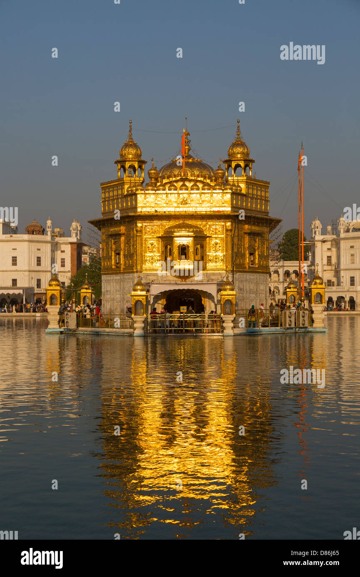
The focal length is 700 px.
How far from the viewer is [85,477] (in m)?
7.73

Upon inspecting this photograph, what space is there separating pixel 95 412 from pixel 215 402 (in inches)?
86.0

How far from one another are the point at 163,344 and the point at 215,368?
9.49 m

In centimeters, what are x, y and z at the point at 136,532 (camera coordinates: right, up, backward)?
(-38, -213, -612)

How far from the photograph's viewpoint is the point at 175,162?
47000 mm

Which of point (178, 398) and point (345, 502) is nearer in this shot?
point (345, 502)

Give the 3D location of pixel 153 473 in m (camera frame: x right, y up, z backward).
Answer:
(-0.30, -2.07, -7.83)

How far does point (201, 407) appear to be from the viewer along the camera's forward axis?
473 inches

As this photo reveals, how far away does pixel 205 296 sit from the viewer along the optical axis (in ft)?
139

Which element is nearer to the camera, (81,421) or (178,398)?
(81,421)

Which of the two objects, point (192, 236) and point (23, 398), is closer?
point (23, 398)

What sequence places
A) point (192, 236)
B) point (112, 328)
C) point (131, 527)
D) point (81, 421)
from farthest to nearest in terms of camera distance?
point (192, 236) → point (112, 328) → point (81, 421) → point (131, 527)

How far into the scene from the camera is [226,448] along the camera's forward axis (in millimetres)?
9055

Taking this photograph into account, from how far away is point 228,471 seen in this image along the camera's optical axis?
26.0ft

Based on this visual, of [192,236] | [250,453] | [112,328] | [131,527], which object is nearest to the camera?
[131,527]

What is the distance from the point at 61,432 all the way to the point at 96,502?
10.8 ft

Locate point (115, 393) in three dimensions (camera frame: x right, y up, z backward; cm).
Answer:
(-125, -205, -1362)

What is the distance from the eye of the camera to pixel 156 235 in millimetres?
43344

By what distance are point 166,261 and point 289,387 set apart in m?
28.7

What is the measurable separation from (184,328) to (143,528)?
27.4m

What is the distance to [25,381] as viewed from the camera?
15.7 m

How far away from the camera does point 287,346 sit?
1017 inches

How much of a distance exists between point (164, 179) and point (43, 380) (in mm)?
30687
